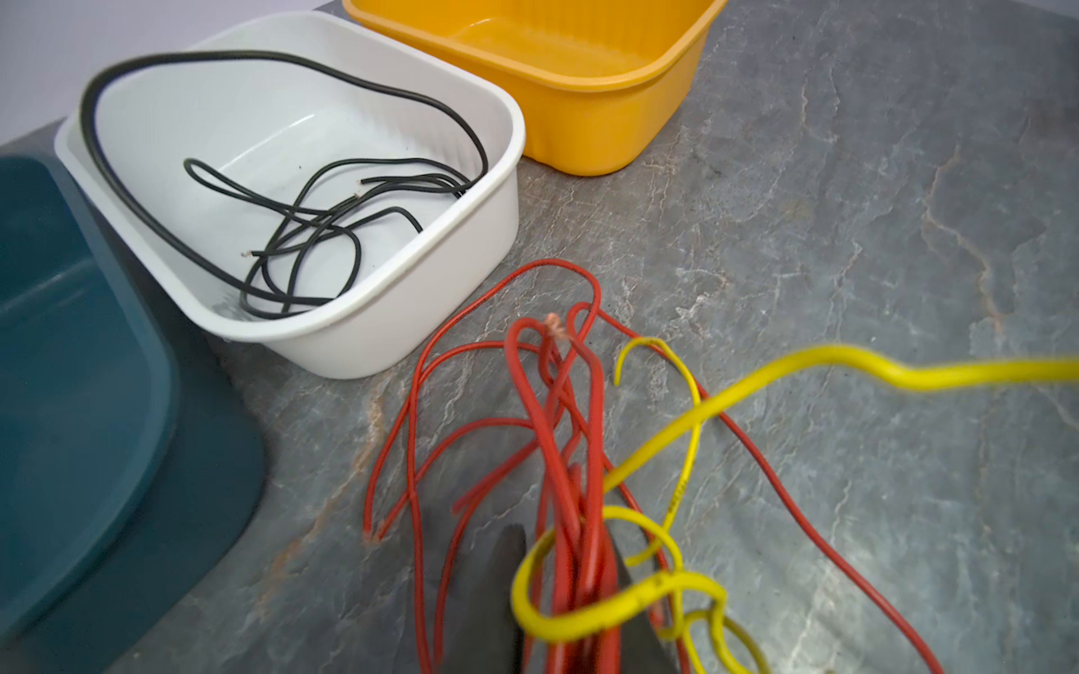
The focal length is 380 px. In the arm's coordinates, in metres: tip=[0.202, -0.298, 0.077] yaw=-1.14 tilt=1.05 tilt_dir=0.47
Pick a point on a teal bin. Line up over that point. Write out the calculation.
Teal bin: pixel (121, 433)
Going straight down, the gripper lands at: (543, 551)
Offset right in the image ≈ -0.208 m
Offset up in the image ≈ 0.054 m
Image right, in the arm's axes = (cos(yaw), sin(yaw)) = (cos(-1.14), sin(-1.14)) = (0.418, -0.909)
Image up, in the arm's axes = (-sin(yaw), cos(yaw)) = (0.909, 0.418)
Move = offset right × image right + offset up × image up = -0.208 × (0.418, -0.909) + 0.054 × (0.909, 0.418) = (-0.038, 0.212) m
Target = tip + move = (0.202, -0.298) + (-0.038, 0.212) = (0.164, -0.086) m
Length of the move = √((-0.038)² + 0.212²) = 0.215 m
Lined up to begin with (within 0.02 m)? 0.215 ≥ 0.02, so no
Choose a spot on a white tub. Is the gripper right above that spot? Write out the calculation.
White tub: pixel (267, 120)
Going straight down, the gripper lands at: (543, 551)
Offset right in the image ≈ -0.205 m
Offset up in the image ≈ 0.267 m
Image right, in the arm's axes = (cos(yaw), sin(yaw)) = (cos(-1.14), sin(-1.14)) = (0.418, -0.909)
Image up, in the arm's axes = (-sin(yaw), cos(yaw)) = (0.909, 0.418)
Move = offset right × image right + offset up × image up = -0.205 × (0.418, -0.909) + 0.267 × (0.909, 0.418) = (0.157, 0.298) m
Target = tip + move = (0.202, -0.298) + (0.157, 0.298) = (0.359, 0.000) m
Length of the move = √(0.157² + 0.298²) = 0.337 m
Lined up (within 0.02 m)? 0.337 ≥ 0.02, so no
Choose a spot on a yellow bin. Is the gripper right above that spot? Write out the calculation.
Yellow bin: pixel (593, 64)
Going straight down, the gripper lands at: (543, 551)
Offset right in the image ≈ 0.039 m
Offset up in the image ≈ 0.340 m
Image right, in the arm's axes = (cos(yaw), sin(yaw)) = (cos(-1.14), sin(-1.14)) = (0.418, -0.909)
Image up, in the arm's axes = (-sin(yaw), cos(yaw)) = (0.909, 0.418)
Move = offset right × image right + offset up × image up = 0.039 × (0.418, -0.909) + 0.340 × (0.909, 0.418) = (0.325, 0.107) m
Target = tip + move = (0.202, -0.298) + (0.325, 0.107) = (0.527, -0.191) m
Length of the move = √(0.325² + 0.107²) = 0.342 m
Lined up (within 0.02 m)? 0.342 ≥ 0.02, so no
